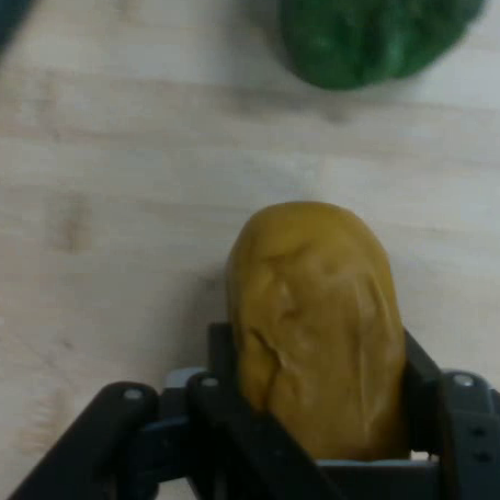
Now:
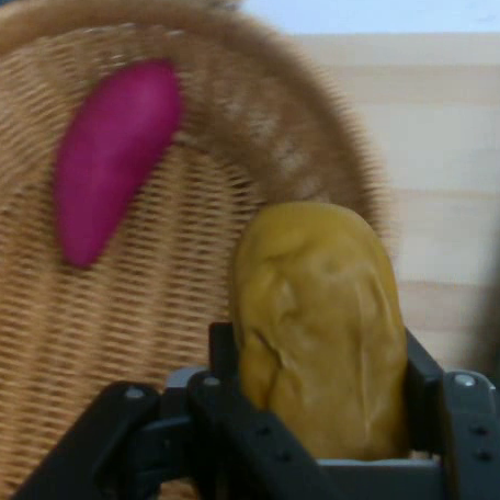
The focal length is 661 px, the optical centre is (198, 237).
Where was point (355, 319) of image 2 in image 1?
moved
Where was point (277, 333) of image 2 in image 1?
moved
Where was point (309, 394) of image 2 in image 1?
moved
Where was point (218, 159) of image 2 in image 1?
out of view
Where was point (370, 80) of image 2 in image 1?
out of view
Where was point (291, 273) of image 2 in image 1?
moved
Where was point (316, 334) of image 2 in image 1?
moved
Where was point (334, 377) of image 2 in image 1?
moved
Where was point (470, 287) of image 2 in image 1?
out of view
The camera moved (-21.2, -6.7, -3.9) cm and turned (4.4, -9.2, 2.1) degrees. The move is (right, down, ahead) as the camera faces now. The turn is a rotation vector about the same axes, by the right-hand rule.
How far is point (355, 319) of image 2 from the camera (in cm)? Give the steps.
In image 1: it moved, so can't triangulate
Depth ≈ 14.8 cm
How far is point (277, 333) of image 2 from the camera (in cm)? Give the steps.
In image 1: it moved, so can't triangulate
Depth ≈ 14.8 cm
